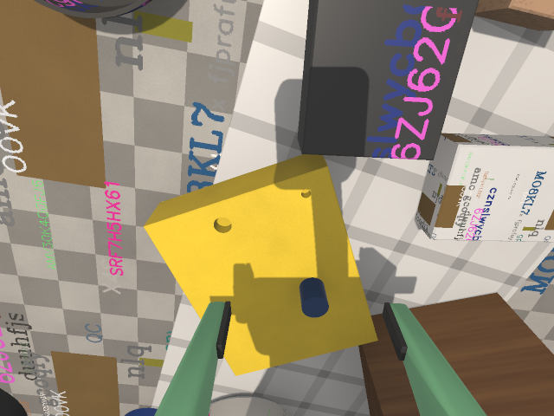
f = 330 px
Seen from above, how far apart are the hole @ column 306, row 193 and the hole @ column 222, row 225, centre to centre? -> Around 4.2 cm.
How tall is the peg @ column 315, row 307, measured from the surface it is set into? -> Around 1.5 cm.
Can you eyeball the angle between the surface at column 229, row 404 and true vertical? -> Around 0 degrees.
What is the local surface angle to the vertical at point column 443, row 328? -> Around 0 degrees.
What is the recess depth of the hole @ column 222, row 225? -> Around 0.6 cm.
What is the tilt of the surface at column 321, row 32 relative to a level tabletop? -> Around 0 degrees.
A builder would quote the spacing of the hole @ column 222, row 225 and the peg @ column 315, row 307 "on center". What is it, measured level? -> Around 5.9 cm.
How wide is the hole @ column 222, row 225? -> Around 0.9 cm.
